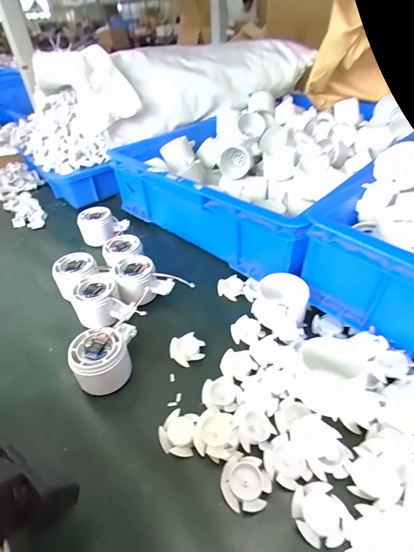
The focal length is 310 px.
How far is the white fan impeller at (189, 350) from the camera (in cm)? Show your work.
Endpoints: (169, 346), (205, 346)
Physical size ≈ 4.3 cm
Size in pixels = 205 - 169 = 36 px
Distance from the camera = focal length * physical size / size in pixels = 310 * 4.3 / 36 = 37.0 cm
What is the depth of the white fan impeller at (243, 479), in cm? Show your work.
Endpoints: (238, 453), (238, 513)
Physical size ≈ 5.2 cm
Size in pixels = 513 - 453 = 60 px
Distance from the camera = focal length * physical size / size in pixels = 310 * 5.2 / 60 = 26.9 cm
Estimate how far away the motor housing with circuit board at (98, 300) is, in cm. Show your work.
Endpoints: (95, 273), (95, 329)
Physical size ≈ 7.3 cm
Size in pixels = 329 - 273 = 56 px
Distance from the camera = focal length * physical size / size in pixels = 310 * 7.3 / 56 = 40.4 cm
